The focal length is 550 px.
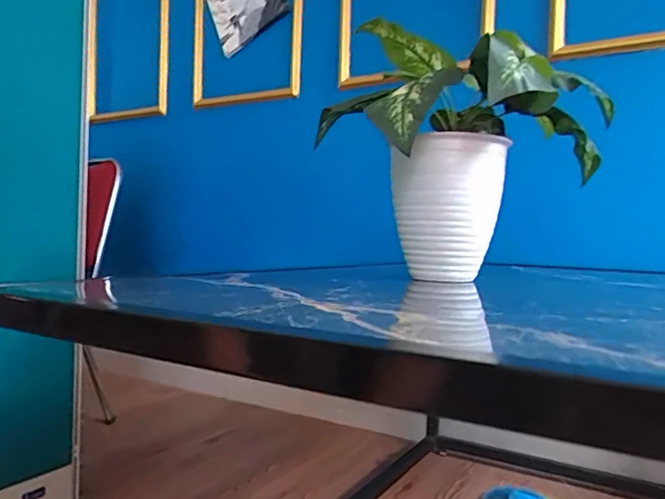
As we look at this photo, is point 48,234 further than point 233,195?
No

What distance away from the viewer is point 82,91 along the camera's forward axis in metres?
1.13

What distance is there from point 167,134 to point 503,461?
1697 mm

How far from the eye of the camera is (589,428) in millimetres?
1037

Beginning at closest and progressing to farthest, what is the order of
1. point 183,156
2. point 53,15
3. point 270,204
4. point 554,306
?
point 53,15 → point 554,306 → point 270,204 → point 183,156

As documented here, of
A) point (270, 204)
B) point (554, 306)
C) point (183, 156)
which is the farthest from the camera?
point (183, 156)

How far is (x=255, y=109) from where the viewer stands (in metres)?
2.01

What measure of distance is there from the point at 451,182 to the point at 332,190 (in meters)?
1.07

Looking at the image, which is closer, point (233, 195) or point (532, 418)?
point (532, 418)

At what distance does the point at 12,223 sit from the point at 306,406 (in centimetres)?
105.7

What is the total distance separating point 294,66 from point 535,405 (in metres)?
1.35

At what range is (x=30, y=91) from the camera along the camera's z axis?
111.7 centimetres

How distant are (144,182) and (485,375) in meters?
1.55

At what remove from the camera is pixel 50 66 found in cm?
112.0

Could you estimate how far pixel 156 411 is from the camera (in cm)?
207.9

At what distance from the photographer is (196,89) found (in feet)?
7.03

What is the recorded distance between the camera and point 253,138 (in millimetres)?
2021

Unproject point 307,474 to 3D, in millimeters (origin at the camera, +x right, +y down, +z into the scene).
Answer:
(-79, 723, 1755)

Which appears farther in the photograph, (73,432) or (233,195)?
(233,195)

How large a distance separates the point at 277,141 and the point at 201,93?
0.42 metres

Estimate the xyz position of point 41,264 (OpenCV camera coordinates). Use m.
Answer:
(-0.586, 0.030, 1.101)

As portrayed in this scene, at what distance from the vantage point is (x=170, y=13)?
2.21m

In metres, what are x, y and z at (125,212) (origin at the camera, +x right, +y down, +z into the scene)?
(-0.818, -0.146, 2.153)
